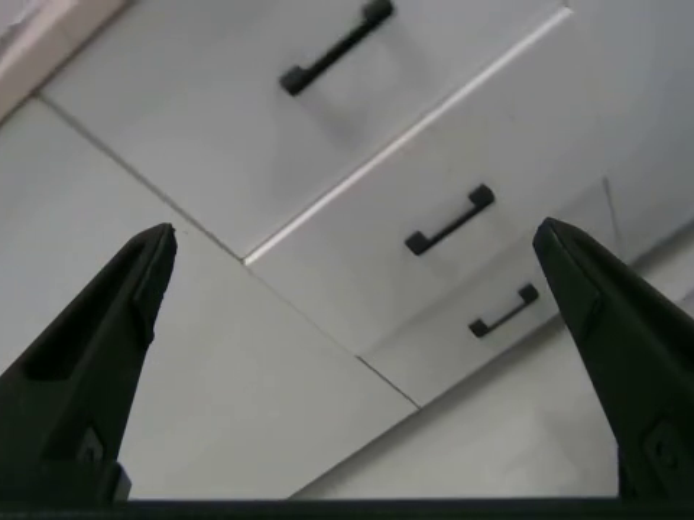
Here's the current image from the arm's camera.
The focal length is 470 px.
Please tell me the depth of the drawers at [444, 224] as seen from the camera. (Unit: cm)
about 49.2 centimetres
Give me the range from the camera to the surface at [44, 412]. (Unit: cm)
about 7.1 centimetres
how far away is the surface at [204, 97] from the camera in this shot
(Unit: cm)
about 35.1 centimetres
Need depth of the surface at [610, 153] from the camera. (Unit: cm)
about 52.2 centimetres
Quick one: depth of the surface at [524, 481]? (Unit: cm)
about 68.7 centimetres
